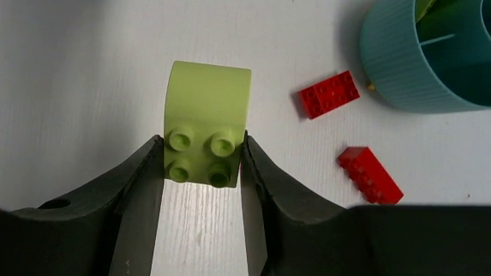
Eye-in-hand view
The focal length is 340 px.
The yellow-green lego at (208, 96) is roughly 31 millimetres across.
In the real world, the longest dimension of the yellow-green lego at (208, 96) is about 49 millimetres.
